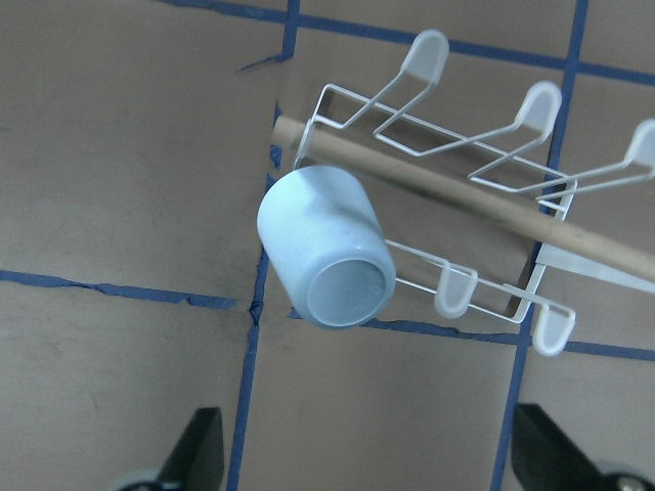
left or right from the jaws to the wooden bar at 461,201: Right.
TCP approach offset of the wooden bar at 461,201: 8 centimetres.
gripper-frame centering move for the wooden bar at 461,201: 5 centimetres right, 7 centimetres up.
